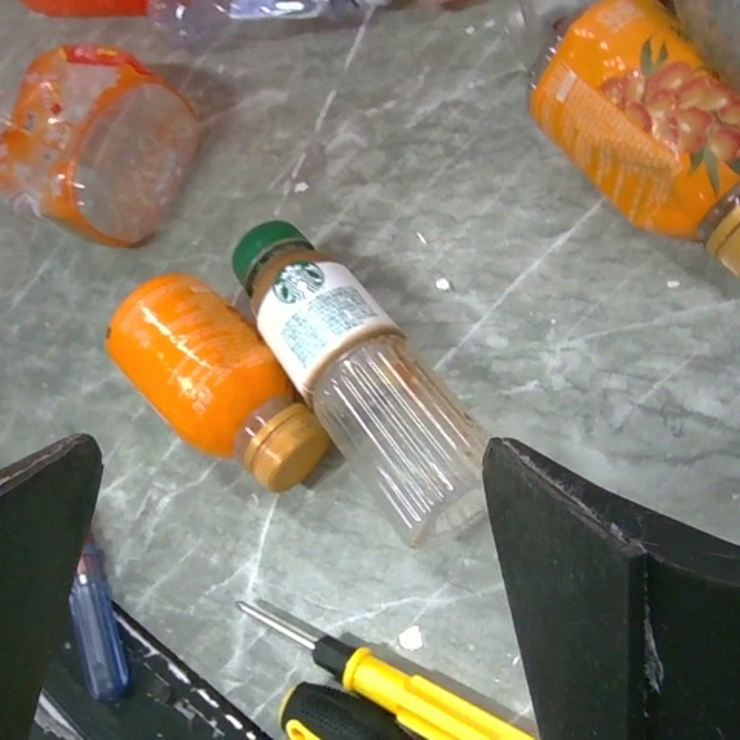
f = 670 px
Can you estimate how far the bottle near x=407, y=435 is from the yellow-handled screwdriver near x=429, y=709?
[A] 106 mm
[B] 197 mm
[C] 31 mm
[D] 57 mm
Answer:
A
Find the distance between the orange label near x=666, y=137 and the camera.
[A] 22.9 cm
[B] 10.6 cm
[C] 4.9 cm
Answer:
A
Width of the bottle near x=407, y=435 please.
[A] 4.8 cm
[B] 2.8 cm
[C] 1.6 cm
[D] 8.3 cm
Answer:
A
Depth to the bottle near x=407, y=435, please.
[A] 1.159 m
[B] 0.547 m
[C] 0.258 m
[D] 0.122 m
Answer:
C
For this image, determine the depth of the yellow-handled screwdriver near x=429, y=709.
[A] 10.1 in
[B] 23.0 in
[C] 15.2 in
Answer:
A
